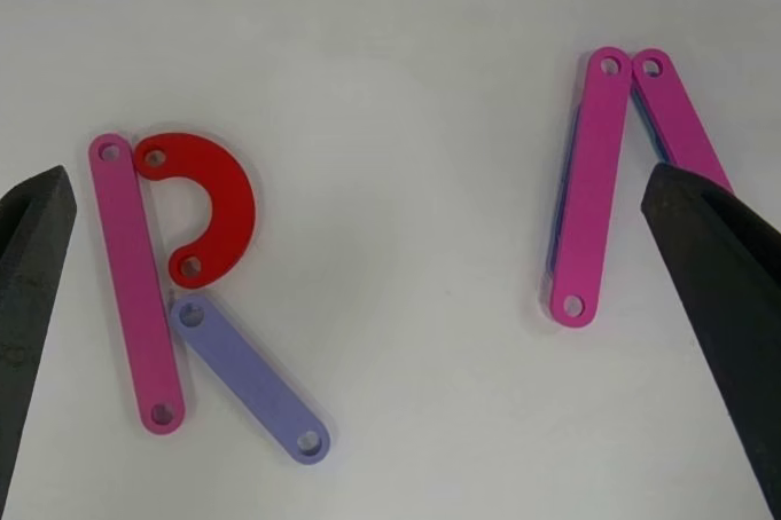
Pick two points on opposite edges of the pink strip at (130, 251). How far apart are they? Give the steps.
Real span ≈ 13.1 cm
Opposite edges: (107, 134), (166, 433)
Span in pixels = √((166 − 107)² + (433 − 134)²) = 305 px
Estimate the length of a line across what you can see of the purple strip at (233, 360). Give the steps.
Real span ≈ 8.9 cm
Opposite edges: (178, 299), (322, 457)
Span in pixels = √((322 − 178)² + (457 − 299)²) = 214 px
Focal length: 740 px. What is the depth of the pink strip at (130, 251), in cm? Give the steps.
Depth = focal length × real span ÷ span in pixels = 740 × 13.1 ÷ 305 = 31.8 cm
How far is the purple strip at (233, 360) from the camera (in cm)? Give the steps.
Depth = focal length × real span ÷ span in pixels = 740 × 8.9 ÷ 214 = 30.8 cm
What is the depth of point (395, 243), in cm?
33.0
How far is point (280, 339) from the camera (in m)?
0.317
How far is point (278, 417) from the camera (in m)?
0.305
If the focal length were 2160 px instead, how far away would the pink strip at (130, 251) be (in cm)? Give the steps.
Depth = focal length × real span ÷ span in pixels = 2160 × 13.1 ÷ 305 = 92.8 cm
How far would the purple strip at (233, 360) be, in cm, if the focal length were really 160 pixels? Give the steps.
Depth = focal length × real span ÷ span in pixels = 160 × 8.9 ÷ 214 = 6.7 cm
